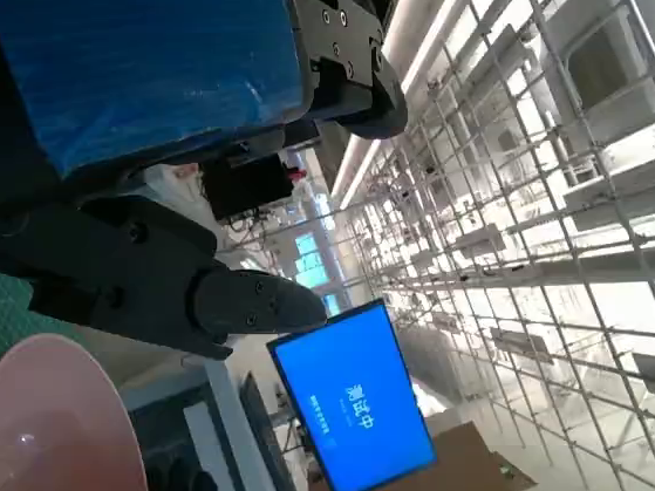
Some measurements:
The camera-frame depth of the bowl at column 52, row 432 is 33.3 cm.
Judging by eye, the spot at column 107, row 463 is 34.4 cm from the camera.
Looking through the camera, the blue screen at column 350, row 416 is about 124.0 cm away.
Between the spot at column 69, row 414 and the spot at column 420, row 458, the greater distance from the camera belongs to the spot at column 420, row 458.
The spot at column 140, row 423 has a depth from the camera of 110.8 cm.
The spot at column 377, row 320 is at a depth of 124.9 cm.
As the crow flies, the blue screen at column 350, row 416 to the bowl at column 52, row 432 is 99.9 cm.
